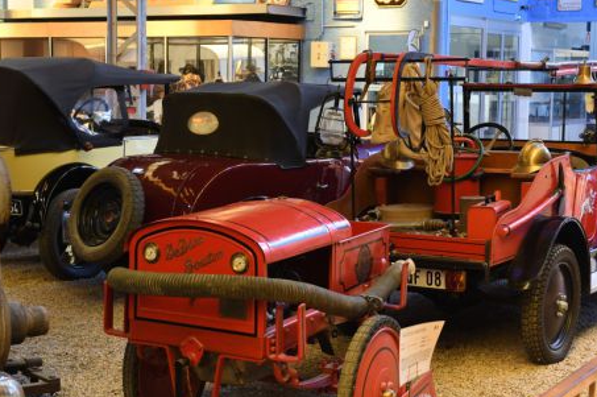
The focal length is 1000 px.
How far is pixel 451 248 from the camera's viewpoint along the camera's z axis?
19.9ft

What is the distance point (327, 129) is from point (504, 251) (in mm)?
3235

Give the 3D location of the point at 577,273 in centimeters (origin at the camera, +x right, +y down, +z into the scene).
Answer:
(183, 49, 654)

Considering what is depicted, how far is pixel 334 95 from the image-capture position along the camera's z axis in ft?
29.0

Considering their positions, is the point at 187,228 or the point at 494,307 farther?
the point at 494,307

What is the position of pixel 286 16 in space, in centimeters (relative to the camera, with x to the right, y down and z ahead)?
(-22, -341, 1878)

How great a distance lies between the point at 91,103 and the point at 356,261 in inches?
216

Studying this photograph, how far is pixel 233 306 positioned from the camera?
14.4 ft

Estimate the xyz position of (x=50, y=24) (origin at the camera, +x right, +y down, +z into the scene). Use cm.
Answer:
(-493, -346, 1986)

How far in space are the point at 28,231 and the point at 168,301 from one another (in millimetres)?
4656

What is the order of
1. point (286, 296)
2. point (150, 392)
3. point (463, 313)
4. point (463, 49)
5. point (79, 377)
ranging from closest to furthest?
point (286, 296) → point (150, 392) → point (79, 377) → point (463, 313) → point (463, 49)

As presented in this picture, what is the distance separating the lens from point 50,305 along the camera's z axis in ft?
26.0

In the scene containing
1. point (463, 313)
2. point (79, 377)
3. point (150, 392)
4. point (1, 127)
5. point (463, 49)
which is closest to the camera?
point (150, 392)

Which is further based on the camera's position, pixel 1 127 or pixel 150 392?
pixel 1 127

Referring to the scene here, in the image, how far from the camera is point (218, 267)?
445 cm

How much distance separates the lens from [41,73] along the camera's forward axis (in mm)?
9026

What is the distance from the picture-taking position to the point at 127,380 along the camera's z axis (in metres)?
4.86

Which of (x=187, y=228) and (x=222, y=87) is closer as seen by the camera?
(x=187, y=228)

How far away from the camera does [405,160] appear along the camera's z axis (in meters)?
7.02

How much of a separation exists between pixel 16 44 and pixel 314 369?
1646cm

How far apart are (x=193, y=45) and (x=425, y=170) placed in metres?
11.9

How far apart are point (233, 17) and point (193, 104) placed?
1102 centimetres

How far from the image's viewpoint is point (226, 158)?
25.6ft
